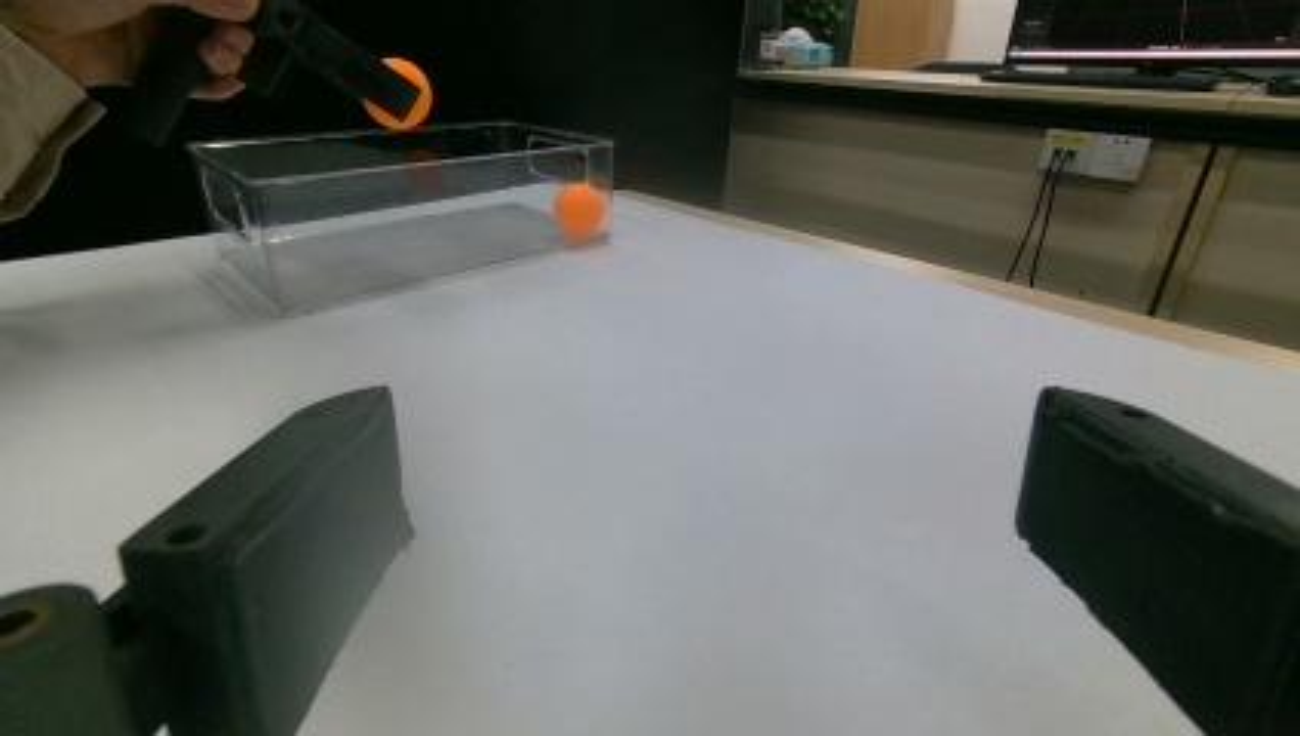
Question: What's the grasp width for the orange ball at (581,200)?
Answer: My estimate is 4.0 centimeters.

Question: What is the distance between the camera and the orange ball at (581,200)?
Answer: The orange ball at (581,200) sits about 49.5 centimeters away.

